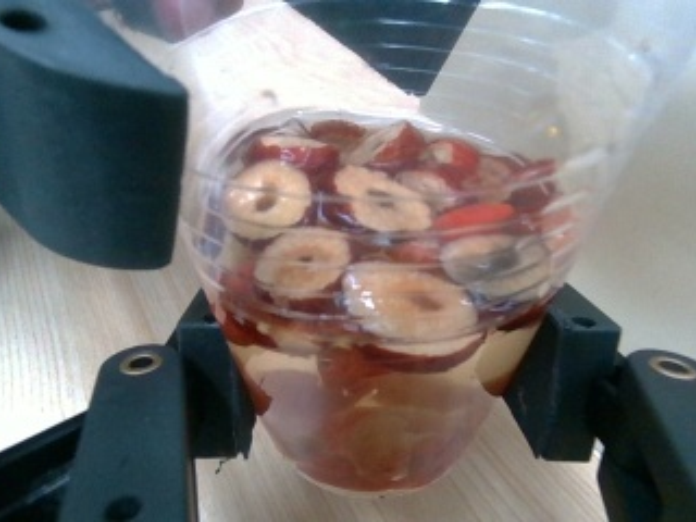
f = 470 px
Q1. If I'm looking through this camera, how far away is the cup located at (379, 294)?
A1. 64 millimetres.

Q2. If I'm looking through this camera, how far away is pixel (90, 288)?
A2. 183 millimetres.

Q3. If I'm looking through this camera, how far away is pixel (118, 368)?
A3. 67 millimetres.

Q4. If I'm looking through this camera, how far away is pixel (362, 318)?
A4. 64 millimetres.

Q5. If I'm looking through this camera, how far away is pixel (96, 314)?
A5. 173 millimetres.

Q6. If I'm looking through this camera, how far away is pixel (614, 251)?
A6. 207 millimetres.

